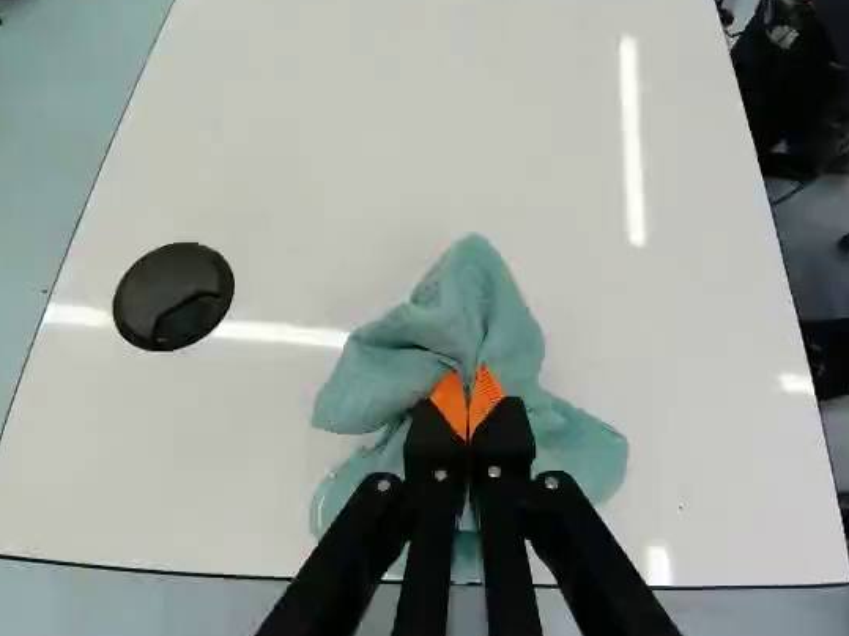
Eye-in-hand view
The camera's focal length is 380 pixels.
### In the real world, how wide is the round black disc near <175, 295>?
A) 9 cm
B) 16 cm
A)

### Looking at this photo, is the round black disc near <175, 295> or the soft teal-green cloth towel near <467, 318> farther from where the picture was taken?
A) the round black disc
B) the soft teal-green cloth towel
A)

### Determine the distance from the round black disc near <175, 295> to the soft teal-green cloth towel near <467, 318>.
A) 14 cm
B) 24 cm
B)

